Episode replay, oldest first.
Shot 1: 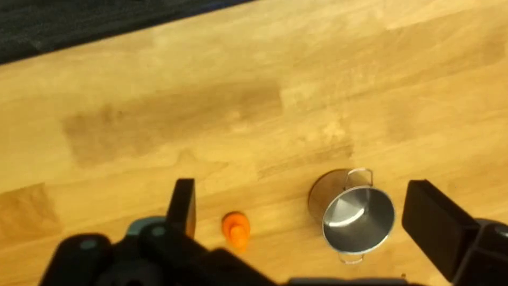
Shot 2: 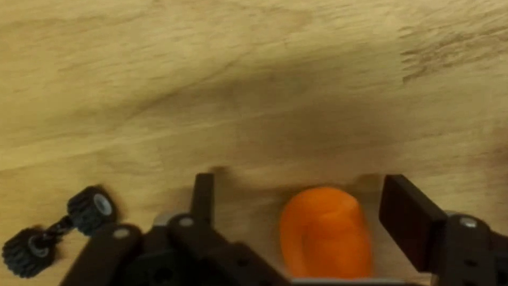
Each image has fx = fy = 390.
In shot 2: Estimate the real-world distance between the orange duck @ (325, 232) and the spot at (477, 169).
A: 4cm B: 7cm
B
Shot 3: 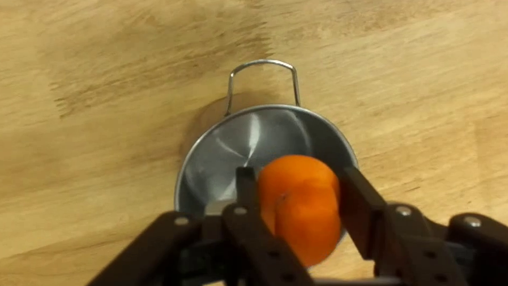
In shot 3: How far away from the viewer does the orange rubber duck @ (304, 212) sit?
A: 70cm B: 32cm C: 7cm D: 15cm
D
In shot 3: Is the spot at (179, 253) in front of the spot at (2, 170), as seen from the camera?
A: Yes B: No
A
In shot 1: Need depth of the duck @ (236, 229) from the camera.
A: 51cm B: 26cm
A
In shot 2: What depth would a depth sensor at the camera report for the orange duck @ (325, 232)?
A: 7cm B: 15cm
B
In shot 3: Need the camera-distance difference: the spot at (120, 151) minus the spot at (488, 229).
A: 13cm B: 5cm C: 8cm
A
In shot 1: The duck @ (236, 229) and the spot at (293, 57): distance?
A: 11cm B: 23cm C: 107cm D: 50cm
B
